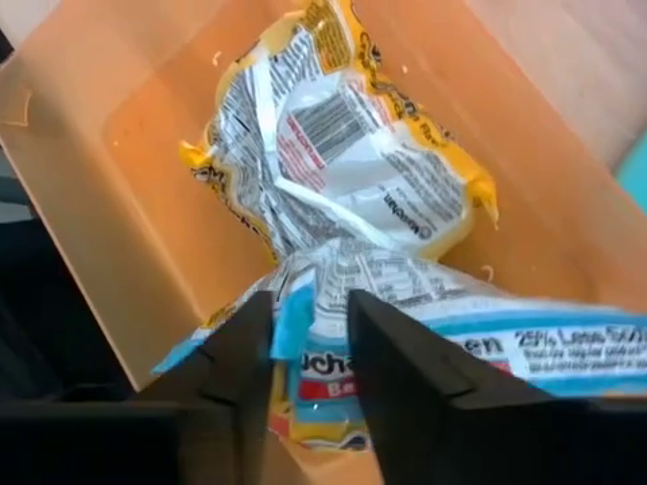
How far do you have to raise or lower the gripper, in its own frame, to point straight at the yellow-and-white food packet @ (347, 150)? Up: 2.7 cm.
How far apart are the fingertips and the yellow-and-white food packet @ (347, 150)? Around 8.8 cm.
